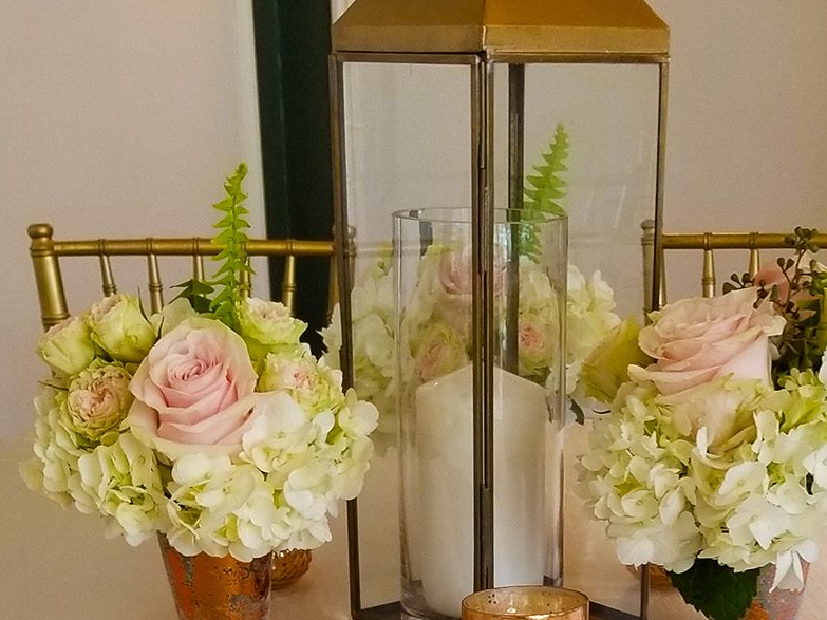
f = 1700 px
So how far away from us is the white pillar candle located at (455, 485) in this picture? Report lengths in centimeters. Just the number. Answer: 90.0
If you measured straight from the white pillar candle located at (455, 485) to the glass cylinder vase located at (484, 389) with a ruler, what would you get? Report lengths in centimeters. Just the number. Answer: 5.8
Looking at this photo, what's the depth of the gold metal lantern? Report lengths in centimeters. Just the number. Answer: 86.3
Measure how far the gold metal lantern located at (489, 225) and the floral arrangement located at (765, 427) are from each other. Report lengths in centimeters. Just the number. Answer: 17.4
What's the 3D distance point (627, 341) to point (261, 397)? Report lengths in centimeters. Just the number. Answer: 19.2
